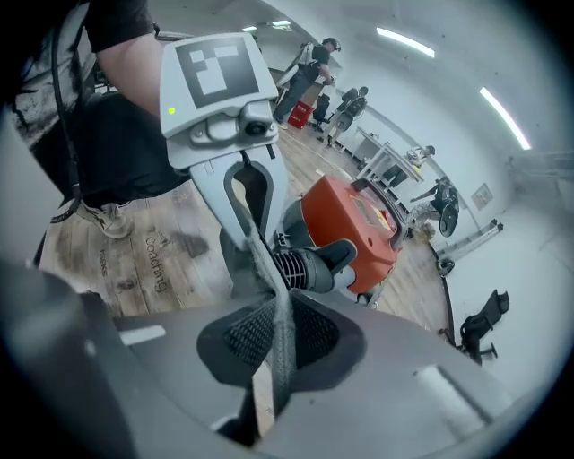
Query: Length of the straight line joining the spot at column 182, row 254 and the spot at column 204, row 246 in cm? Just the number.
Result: 8.7
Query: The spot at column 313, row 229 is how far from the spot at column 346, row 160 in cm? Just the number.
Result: 335.1
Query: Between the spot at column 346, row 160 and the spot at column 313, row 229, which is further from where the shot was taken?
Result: spot at column 346, row 160
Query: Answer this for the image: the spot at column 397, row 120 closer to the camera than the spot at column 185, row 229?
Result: nope
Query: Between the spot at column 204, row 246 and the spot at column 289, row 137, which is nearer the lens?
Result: spot at column 204, row 246
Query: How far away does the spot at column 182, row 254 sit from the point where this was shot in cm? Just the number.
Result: 41.0
